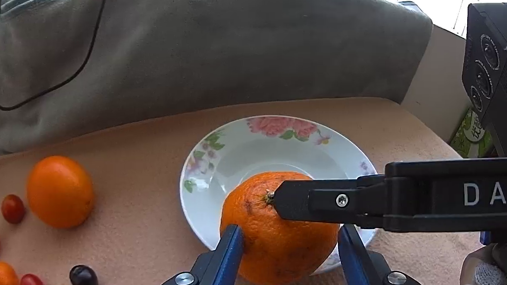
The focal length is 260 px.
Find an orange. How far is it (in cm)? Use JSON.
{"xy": [280, 251], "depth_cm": 11.7}
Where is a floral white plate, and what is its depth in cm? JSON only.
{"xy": [248, 146], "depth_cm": 26.3}
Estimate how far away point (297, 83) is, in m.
0.34
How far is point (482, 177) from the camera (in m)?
0.05
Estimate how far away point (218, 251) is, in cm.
9.7
